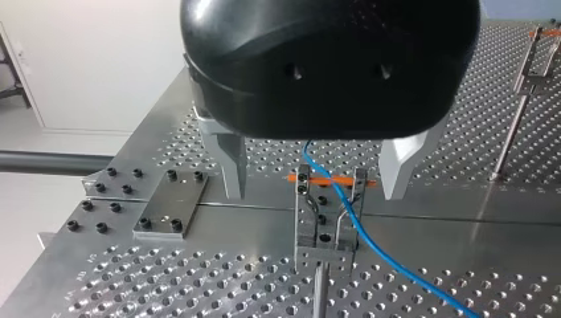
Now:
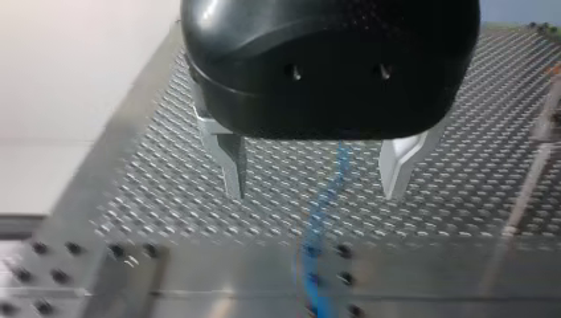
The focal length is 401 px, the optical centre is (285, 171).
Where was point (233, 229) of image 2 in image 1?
[263, 167]
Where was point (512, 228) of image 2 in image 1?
[498, 174]
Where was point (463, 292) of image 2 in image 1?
[448, 215]
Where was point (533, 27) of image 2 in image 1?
[554, 23]
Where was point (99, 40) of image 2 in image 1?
[150, 39]
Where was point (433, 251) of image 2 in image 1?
[427, 188]
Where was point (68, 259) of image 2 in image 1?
[134, 180]
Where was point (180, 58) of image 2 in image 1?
hidden
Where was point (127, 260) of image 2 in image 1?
[182, 181]
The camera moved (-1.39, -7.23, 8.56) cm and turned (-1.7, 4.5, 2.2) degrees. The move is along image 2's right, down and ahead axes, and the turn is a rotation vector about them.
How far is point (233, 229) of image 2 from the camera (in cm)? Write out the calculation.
Match in image 1: (263, 167)
Lens distortion: small
Without the rotation = (263, 167) rotated by (1.7, -4.5, -2.2) degrees = (231, 156)
Disparity in y = 156 - 229 = -73 px
Pixels from centre = 156 - 171 = -15 px
Depth = (focal length × move down - pixels from centre × move ahead) / disparity = (401 × (-7.23) - (-15) × 8.56) / (-73) = (-2899.23 - (-128.4)) / (-73) = -2770.83 / (-73) = 38.0 cm
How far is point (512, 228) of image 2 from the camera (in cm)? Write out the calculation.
Match in image 1: (498, 174)
Lens distortion: small
Without the rotation = (498, 174) rotated by (1.7, -4.5, -2.2) degrees = (459, 155)
Disparity in y = 155 - 228 = -73 px
Pixels from centre = 155 - 171 = -16 px
Depth = (focal length × move down - pixels from centre × move ahead) / disparity = (401 × (-7.23) - (-16) × 8.56) / (-73) = (-2899.23 - (-136.96)) / (-73) = -2762.27 / (-73) = 37.8 cm
